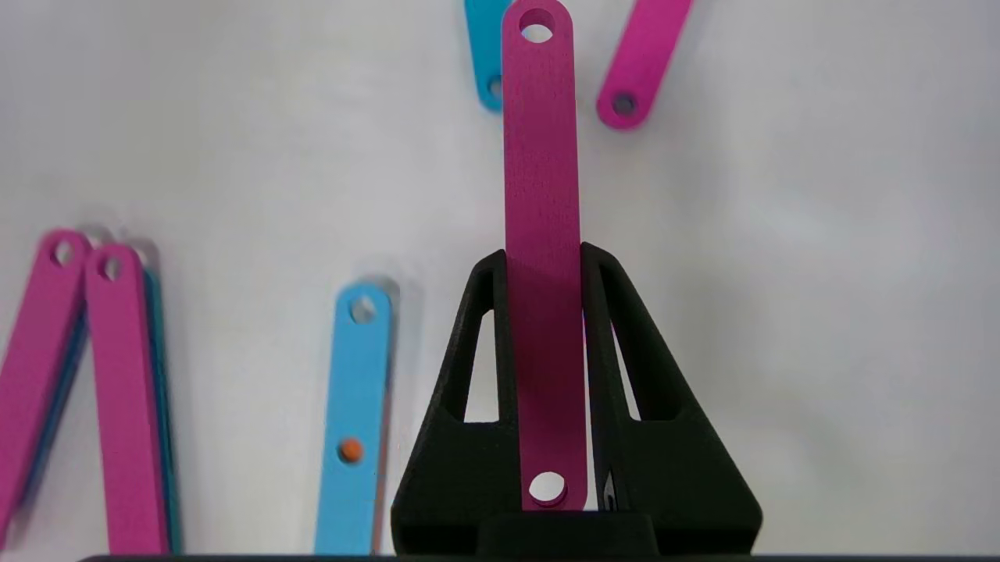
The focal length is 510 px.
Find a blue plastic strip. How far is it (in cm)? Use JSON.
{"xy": [362, 334], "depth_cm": 18.1}
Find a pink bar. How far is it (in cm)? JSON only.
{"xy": [540, 87], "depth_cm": 12.5}
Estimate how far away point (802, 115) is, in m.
0.190
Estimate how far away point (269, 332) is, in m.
0.195
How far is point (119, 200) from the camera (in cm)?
20.3
